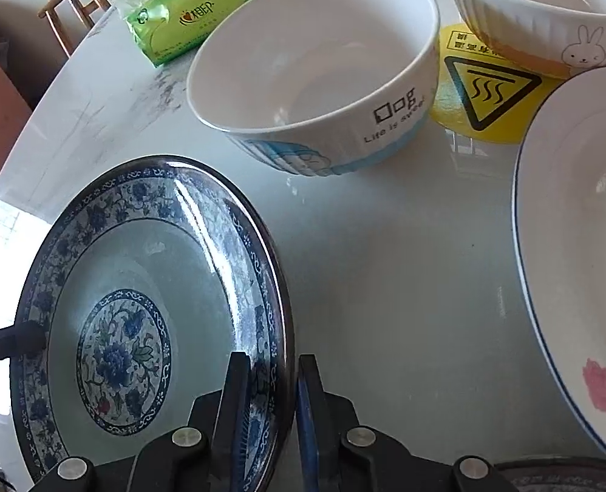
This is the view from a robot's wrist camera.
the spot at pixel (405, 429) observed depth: 0.12 m
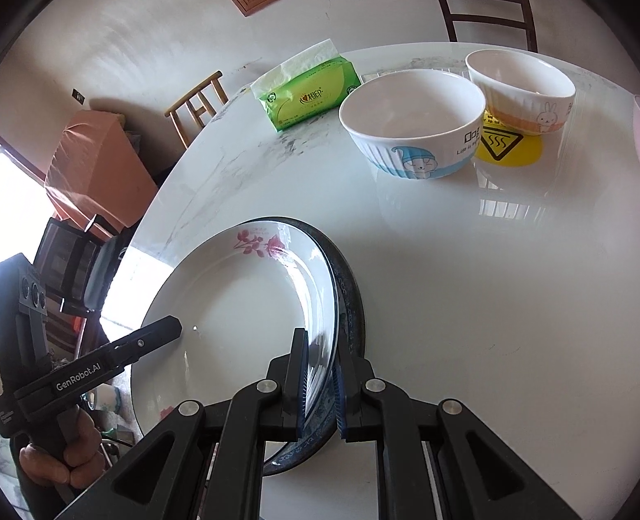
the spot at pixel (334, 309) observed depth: 0.11 m
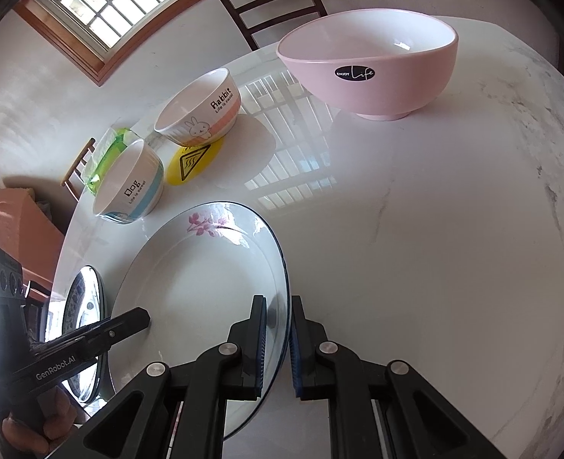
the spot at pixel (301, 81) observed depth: 0.16 m
